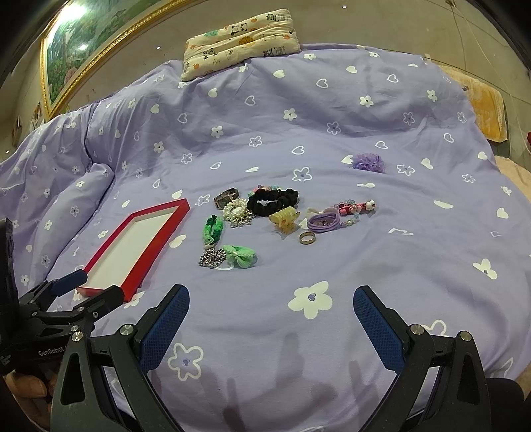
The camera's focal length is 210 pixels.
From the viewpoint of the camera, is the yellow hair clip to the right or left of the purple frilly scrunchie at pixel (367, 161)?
left
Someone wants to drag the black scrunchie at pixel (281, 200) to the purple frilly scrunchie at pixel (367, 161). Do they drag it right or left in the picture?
right
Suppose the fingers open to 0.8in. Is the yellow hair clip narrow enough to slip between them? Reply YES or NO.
NO
